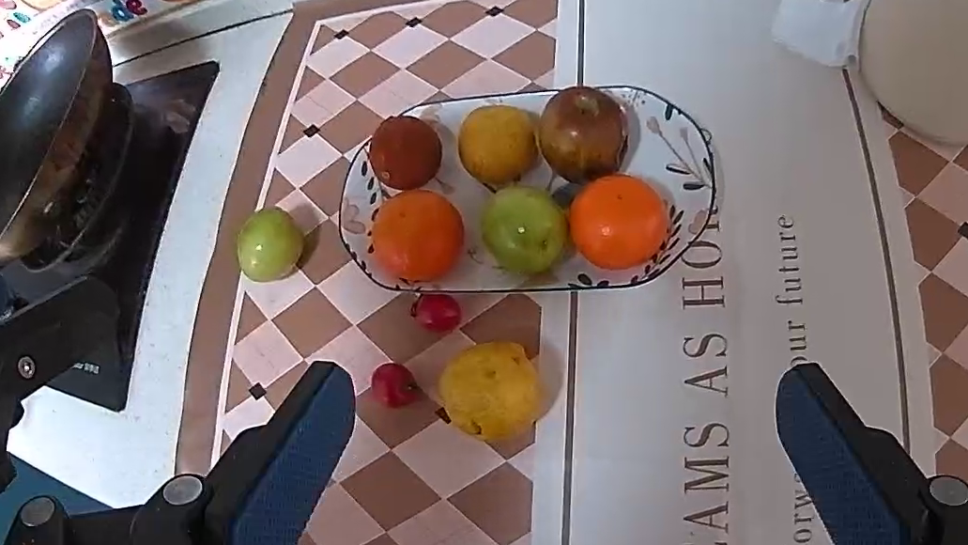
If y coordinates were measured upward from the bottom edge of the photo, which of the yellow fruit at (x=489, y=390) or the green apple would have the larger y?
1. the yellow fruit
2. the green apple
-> 2
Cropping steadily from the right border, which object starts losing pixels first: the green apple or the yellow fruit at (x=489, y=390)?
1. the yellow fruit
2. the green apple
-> 1
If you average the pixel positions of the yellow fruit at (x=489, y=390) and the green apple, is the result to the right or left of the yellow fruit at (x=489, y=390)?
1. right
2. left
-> 2
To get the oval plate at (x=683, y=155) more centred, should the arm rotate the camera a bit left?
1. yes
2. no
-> 2
